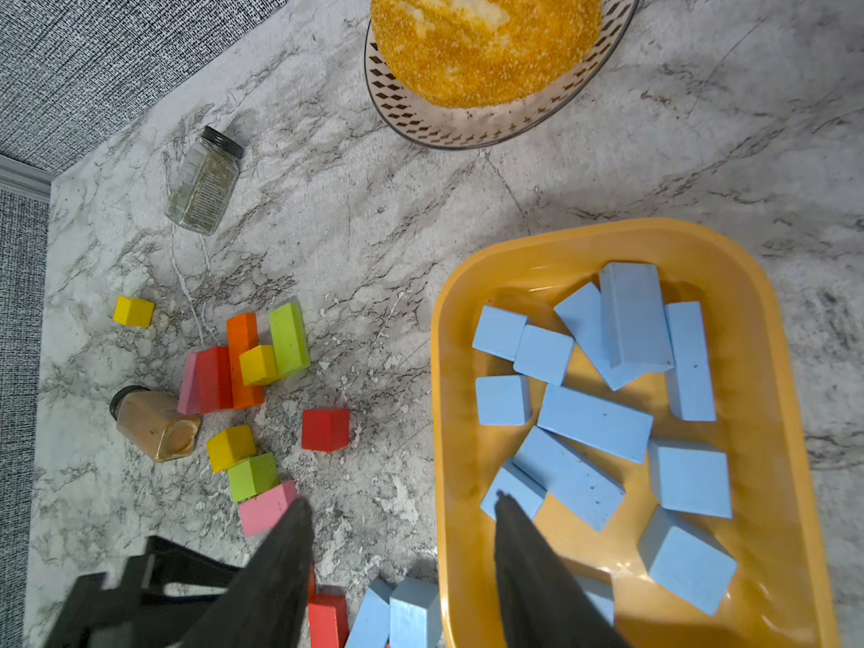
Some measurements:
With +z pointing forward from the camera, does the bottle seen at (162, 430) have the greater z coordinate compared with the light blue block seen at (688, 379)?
yes

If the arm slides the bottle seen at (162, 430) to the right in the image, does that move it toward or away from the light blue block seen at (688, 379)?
toward

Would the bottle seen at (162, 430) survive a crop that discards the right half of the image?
yes

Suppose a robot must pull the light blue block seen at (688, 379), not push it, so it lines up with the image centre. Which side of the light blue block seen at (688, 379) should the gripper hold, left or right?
left

